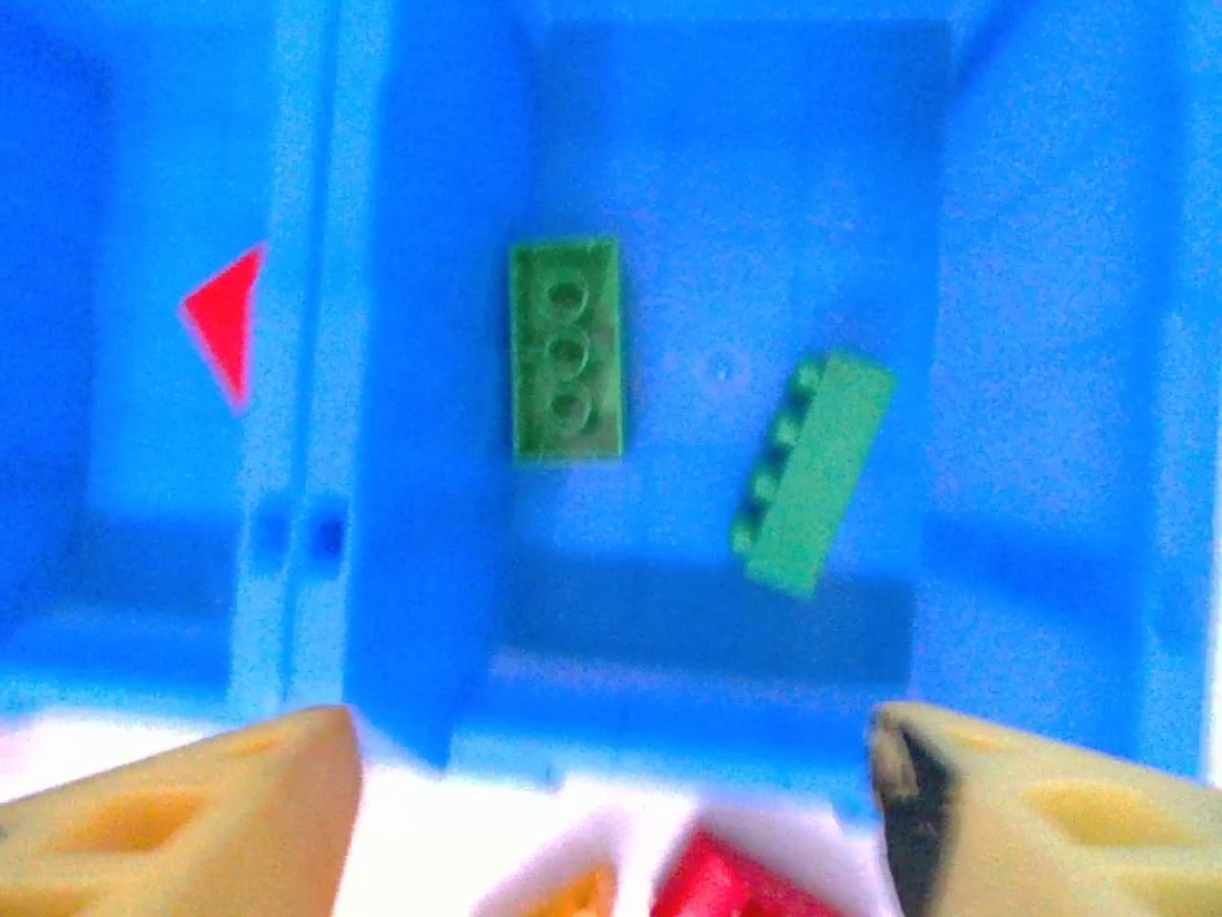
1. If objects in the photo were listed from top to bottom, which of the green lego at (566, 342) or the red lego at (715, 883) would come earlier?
the green lego
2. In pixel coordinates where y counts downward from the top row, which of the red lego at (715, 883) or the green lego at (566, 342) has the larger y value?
the red lego
